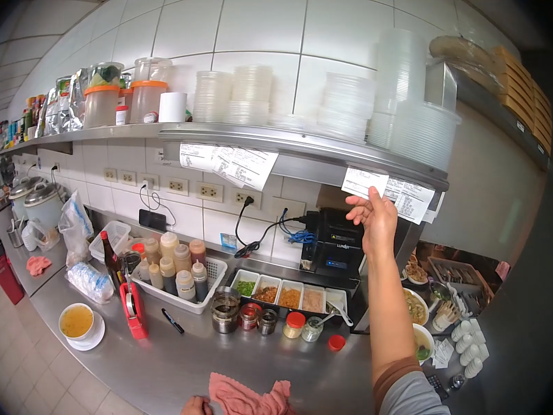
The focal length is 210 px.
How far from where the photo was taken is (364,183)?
361mm

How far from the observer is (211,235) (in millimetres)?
857

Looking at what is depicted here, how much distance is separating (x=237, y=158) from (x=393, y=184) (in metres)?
0.30

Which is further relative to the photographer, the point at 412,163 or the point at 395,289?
the point at 412,163

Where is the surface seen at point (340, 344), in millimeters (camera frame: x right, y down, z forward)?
(242, 501, 640)

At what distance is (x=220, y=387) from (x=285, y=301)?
0.42 metres

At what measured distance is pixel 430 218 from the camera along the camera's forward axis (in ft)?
1.59

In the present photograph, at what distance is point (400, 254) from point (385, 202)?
0.29 meters

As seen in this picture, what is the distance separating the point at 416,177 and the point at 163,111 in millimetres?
556

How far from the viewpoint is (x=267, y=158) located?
38.5 centimetres

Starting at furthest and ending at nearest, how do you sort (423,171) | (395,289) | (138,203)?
(138,203) → (423,171) → (395,289)

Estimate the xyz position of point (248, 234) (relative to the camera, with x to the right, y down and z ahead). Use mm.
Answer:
(-106, 104, 817)

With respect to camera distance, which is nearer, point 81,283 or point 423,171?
point 423,171

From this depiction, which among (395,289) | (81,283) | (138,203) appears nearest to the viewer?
(395,289)

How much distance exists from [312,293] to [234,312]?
31.9 centimetres

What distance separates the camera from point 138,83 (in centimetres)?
53.2

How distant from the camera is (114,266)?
59.9cm

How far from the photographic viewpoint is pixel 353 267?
0.55 m

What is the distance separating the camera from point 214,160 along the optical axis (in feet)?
1.32

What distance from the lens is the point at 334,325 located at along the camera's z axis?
68.9 centimetres

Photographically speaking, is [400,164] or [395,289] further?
[400,164]

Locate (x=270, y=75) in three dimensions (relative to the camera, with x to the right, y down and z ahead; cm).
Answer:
(-1.2, -39.0, 54.0)

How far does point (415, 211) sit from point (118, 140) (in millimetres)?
1146
